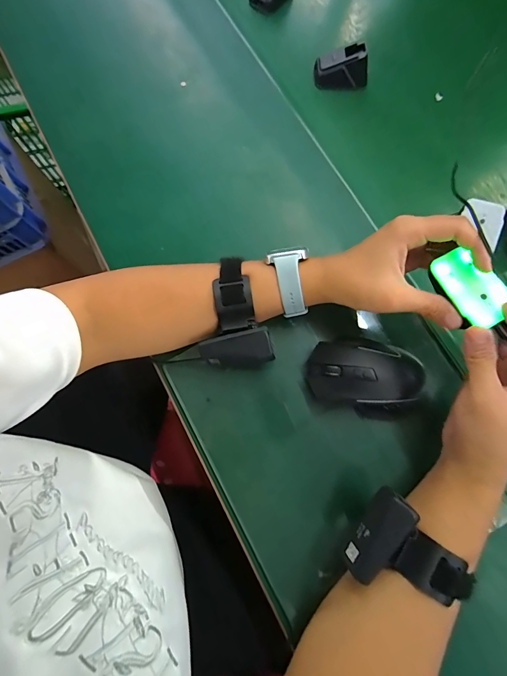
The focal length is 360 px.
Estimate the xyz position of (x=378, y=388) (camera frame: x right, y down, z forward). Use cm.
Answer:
(11.7, 4.6, 33.6)

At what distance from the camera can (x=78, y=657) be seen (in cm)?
25.1

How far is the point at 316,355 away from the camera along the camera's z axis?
1.188ft

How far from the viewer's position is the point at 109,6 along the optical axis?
0.485 metres

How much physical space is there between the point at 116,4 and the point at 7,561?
26.35 inches

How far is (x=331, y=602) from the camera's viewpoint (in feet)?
1.052

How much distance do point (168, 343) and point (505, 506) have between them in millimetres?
368

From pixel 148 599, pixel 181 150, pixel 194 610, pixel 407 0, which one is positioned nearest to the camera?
pixel 148 599

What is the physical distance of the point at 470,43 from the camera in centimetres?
55.8

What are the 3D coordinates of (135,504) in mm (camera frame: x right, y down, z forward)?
(-127, 179, 400)

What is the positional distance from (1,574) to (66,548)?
0.068 metres

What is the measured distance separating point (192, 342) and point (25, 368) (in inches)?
5.85

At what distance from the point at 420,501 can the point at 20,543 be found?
32.0cm

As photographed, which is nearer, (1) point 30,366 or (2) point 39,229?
(1) point 30,366

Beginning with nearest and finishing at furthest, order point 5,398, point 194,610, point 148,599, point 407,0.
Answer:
point 5,398
point 148,599
point 194,610
point 407,0

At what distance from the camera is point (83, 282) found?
0.343 metres

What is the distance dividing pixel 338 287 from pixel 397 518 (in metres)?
0.193

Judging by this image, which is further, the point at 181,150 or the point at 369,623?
the point at 181,150

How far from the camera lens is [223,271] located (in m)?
0.339

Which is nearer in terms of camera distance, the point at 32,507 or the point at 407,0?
the point at 32,507

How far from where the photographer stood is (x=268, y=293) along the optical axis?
345mm

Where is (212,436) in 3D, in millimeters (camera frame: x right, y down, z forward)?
(-54, 127, 478)

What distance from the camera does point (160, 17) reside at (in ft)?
1.558
